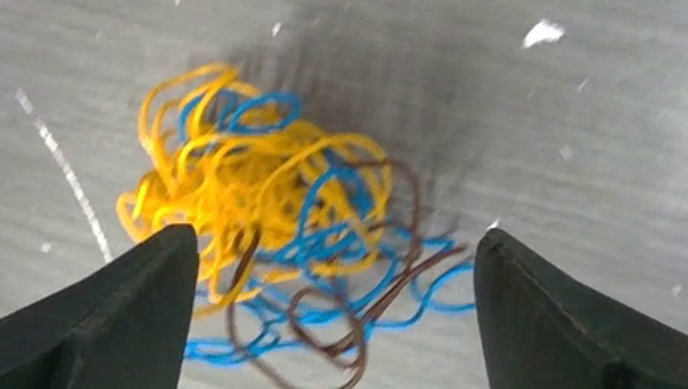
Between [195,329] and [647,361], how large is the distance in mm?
209

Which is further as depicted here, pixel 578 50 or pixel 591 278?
pixel 591 278

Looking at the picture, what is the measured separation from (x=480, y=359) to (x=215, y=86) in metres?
0.129

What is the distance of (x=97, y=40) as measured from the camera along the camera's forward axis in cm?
23.5

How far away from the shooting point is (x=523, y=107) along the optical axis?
0.212 meters

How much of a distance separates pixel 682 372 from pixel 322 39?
0.546 ft

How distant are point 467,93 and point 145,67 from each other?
0.358ft

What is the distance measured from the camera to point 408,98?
0.717 feet

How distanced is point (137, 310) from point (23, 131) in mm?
174

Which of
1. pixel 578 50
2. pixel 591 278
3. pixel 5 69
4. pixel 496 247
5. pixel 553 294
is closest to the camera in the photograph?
pixel 553 294

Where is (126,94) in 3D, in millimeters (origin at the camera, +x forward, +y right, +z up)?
(239, -76, 35)

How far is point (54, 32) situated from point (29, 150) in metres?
0.047

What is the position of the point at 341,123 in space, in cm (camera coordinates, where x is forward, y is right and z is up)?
(22.6, -0.1, 2.3)

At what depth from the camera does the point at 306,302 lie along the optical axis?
244 millimetres

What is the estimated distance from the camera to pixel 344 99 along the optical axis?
0.733 feet

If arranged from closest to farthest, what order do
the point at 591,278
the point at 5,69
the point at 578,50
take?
the point at 578,50 < the point at 591,278 < the point at 5,69

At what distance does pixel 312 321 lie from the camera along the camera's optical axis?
0.245 metres

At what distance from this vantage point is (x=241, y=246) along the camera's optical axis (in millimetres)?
189

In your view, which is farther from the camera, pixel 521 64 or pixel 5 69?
pixel 5 69

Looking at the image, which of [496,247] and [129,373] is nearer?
[129,373]

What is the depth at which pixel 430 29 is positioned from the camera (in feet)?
0.690

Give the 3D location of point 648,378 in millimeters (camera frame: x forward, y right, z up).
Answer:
(69, 30, -18)

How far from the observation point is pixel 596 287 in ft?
0.740
